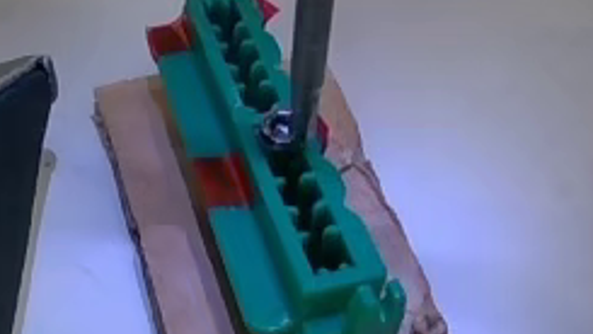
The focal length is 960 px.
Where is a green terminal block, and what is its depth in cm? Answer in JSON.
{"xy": [315, 291], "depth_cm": 8.7}
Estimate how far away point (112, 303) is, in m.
0.10
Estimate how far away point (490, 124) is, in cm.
12.1
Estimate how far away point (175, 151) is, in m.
0.11
